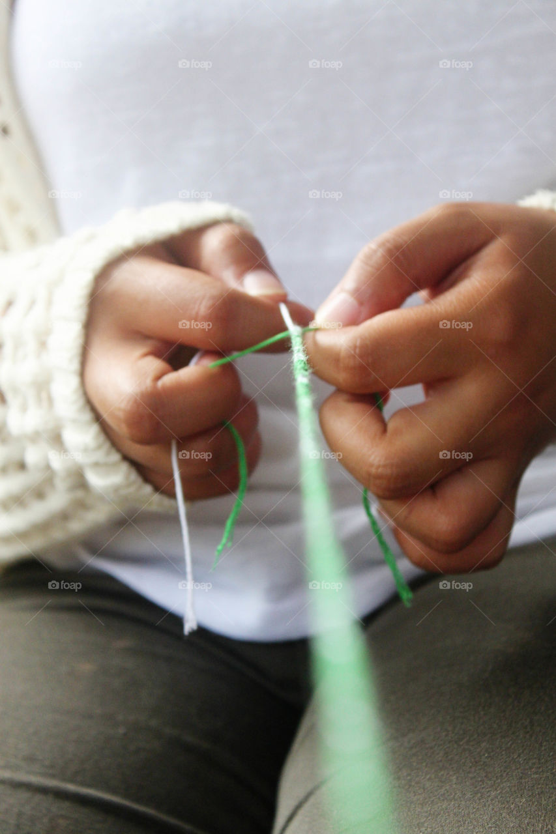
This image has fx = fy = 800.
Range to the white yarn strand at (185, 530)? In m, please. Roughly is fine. About 0.23 meters.
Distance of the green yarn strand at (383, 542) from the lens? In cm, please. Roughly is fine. About 24 centimeters.
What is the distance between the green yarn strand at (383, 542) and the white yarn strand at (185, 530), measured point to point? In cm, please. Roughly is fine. About 6 centimeters.
